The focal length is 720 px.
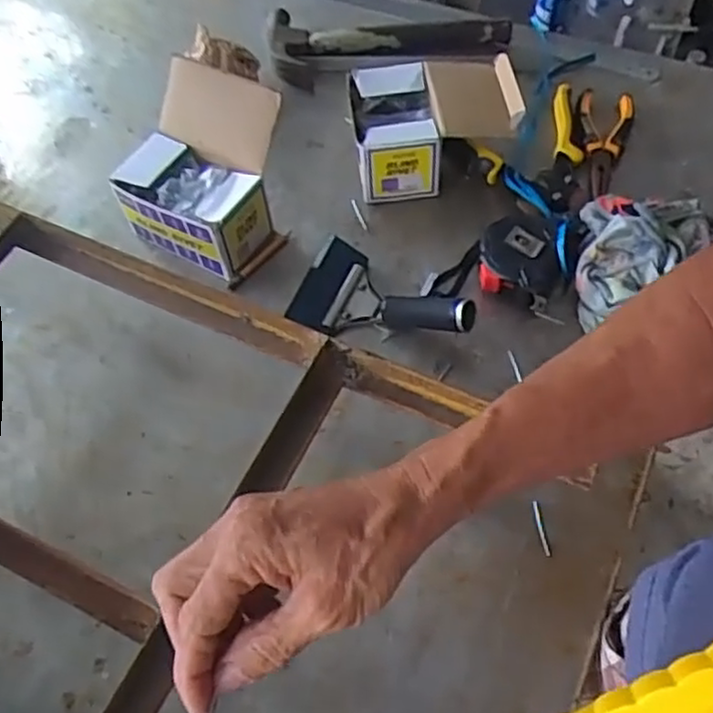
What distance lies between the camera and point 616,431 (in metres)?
0.358

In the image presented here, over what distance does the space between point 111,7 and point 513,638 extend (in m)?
0.894

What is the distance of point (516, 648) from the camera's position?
0.531 meters

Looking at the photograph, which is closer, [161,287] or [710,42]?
[161,287]

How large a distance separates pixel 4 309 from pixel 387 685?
51.0 cm

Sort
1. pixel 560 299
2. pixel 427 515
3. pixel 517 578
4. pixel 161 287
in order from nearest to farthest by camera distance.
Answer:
pixel 427 515
pixel 517 578
pixel 161 287
pixel 560 299

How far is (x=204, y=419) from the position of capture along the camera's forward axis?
24.95 inches

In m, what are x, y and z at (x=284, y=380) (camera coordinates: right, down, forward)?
(-0.066, 0.022, 0.668)

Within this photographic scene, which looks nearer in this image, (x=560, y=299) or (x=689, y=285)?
(x=689, y=285)

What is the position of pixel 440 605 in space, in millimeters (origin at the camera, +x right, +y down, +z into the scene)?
(64, 189, 545)

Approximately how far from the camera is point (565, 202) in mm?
722

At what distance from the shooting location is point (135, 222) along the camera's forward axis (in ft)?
2.345

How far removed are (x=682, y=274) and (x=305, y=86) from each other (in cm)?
59.3

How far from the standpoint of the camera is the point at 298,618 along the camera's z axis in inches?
12.32

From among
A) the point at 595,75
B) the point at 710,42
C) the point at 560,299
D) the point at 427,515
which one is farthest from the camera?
the point at 710,42

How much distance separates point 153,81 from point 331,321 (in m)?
0.428

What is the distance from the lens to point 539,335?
2.183ft

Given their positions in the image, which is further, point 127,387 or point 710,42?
point 710,42

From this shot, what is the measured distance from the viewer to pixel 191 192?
26.04 inches

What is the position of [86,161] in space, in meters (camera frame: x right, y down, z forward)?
(-0.305, -0.220, 0.813)

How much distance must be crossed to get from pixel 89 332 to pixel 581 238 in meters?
0.480

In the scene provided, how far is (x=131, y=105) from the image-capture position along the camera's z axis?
0.855 m

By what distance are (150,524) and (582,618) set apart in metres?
0.349
